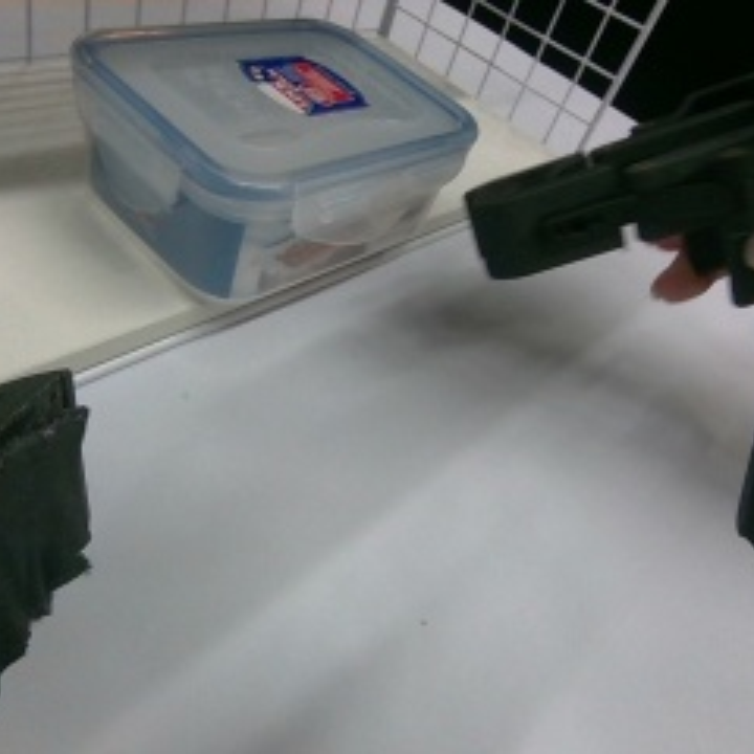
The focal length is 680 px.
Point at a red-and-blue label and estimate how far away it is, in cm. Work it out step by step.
Location: (303, 83)
Opposite edges: (251, 59), (349, 108)
Size in pixels = sqrt((349 - 251)^2 + (108 - 59)^2) = 110 px
Actual size ≈ 3.9 cm
Distance from the camera = focal length * actual size / size in pixels = 680 * 3.9 / 110 = 24.1 cm
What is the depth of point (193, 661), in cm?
15.8
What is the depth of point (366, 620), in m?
0.177
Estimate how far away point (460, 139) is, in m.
0.238
